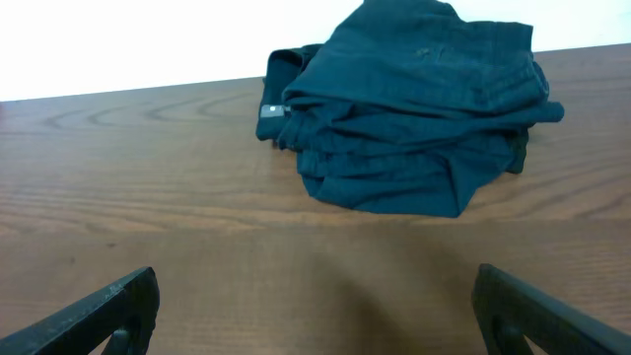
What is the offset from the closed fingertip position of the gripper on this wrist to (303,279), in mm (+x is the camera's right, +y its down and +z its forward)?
(-8, 54, 179)

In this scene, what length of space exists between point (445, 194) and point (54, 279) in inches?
15.27

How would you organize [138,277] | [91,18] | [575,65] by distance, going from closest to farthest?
[138,277] → [575,65] → [91,18]

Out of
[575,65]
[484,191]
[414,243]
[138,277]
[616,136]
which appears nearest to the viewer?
[138,277]

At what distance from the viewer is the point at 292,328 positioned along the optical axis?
24.3 cm

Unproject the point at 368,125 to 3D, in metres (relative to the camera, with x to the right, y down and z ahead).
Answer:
(0.057, -0.051, 0.325)

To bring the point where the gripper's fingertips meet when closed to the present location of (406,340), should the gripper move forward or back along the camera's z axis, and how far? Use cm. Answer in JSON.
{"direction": "forward", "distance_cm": 13.2}

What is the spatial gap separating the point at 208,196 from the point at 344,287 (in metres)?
0.191

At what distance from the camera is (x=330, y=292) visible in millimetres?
262

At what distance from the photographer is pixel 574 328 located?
2.44 inches

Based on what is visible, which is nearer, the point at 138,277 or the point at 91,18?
the point at 138,277

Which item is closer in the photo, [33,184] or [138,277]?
[138,277]

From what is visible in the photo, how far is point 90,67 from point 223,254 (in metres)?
0.536

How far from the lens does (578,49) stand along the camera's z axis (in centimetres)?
51.1

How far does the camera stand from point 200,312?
263 millimetres

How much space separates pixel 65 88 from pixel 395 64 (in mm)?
664

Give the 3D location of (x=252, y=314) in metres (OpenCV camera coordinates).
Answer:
(-0.048, 0.111, 0.256)

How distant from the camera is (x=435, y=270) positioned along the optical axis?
0.863 ft

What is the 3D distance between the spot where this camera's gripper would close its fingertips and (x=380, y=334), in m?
0.167

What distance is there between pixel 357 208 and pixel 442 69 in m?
0.164

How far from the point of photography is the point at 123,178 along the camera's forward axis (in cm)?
41.3

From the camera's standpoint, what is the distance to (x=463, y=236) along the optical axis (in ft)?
0.933

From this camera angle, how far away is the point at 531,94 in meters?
0.272

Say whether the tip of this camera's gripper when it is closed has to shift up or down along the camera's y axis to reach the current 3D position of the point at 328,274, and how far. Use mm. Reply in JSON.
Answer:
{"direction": "down", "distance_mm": 49}

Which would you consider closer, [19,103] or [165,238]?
[165,238]

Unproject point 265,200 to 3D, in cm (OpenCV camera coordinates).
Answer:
(-5.1, 2.7, 35.0)

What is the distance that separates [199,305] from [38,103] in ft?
2.101
